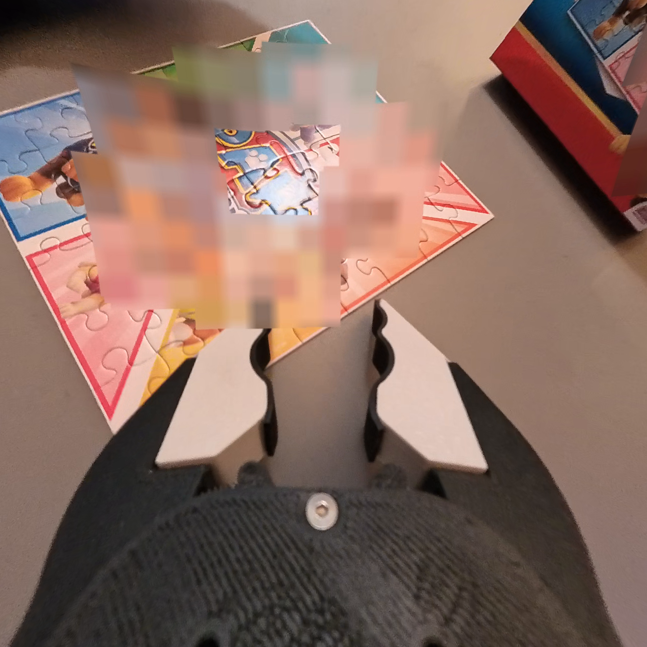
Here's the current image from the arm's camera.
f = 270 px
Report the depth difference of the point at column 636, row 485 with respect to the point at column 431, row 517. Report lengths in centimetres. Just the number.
10.0
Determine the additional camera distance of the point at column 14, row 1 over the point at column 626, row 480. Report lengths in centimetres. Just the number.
5.3
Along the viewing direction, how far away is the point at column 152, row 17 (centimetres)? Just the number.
21.4
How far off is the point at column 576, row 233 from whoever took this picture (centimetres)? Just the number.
19.8
